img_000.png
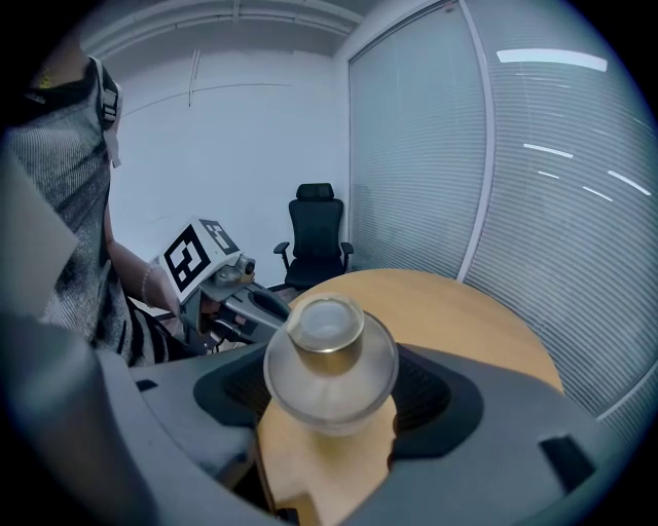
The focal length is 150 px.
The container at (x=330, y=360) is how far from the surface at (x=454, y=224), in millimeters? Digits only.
881

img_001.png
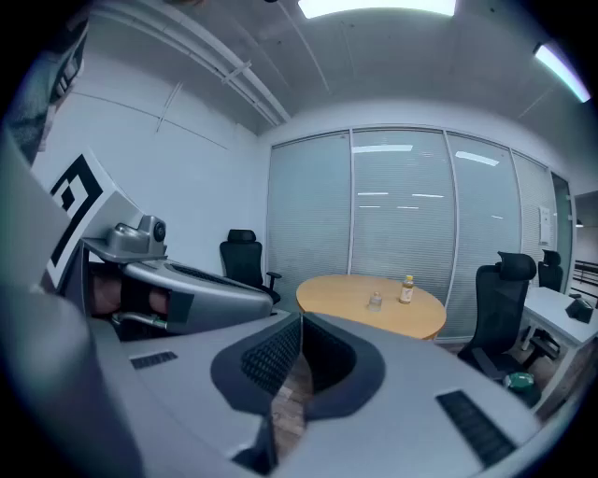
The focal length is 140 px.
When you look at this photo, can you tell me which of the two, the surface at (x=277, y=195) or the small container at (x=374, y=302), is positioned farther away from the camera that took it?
surface at (x=277, y=195)

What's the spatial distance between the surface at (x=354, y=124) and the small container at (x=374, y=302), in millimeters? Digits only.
1822

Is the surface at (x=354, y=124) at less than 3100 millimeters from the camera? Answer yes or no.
Yes.

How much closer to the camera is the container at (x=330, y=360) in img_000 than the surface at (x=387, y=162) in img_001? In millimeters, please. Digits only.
1157

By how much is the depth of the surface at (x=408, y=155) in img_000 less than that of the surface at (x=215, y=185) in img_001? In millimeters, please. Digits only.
636

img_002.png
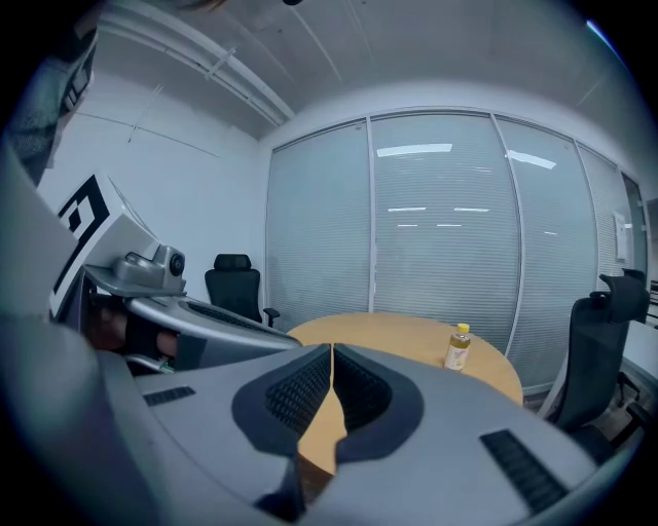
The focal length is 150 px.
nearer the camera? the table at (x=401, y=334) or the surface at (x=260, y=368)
surface at (x=260, y=368)

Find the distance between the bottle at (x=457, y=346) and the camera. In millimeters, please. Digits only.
382

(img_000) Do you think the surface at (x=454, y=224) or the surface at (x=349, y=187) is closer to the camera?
surface at (x=454, y=224)

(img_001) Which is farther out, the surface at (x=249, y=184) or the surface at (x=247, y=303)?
surface at (x=249, y=184)

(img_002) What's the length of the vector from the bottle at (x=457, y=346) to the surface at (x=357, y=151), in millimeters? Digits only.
1419

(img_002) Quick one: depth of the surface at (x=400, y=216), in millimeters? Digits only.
1005

